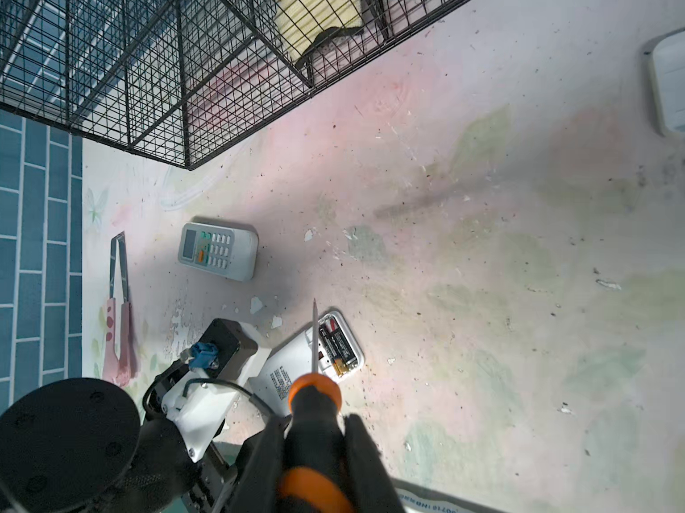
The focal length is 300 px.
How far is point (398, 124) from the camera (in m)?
0.269
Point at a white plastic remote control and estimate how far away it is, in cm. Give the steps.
Location: (219, 250)
Opposite edges: (213, 273), (222, 227)
Apparent span = √((222 − 213)² + (273 − 227)²) = 47 px
Real span ≈ 5.4 cm
Depth = focal length × real span / apparent span = 300 × 5.4 / 47 = 34.5 cm
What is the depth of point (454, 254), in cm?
23.6
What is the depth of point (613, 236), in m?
0.186
